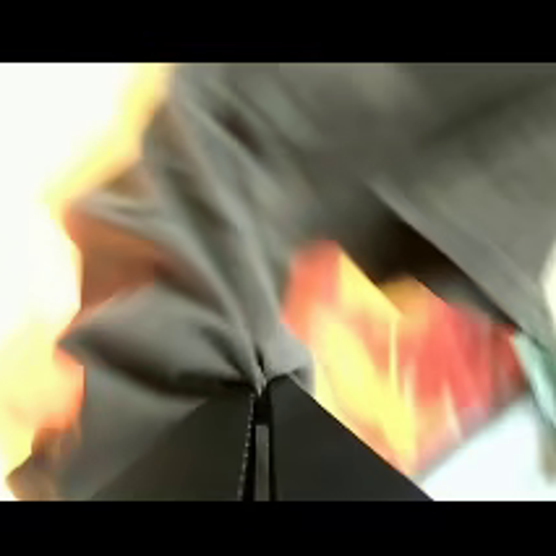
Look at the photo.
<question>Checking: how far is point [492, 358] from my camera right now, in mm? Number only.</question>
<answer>825</answer>
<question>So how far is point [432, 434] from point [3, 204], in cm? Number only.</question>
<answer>52.0</answer>
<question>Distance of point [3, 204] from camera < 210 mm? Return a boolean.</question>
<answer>False</answer>
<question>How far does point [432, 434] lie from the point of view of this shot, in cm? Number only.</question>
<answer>72.5</answer>
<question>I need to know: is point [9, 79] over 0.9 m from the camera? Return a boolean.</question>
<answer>False</answer>
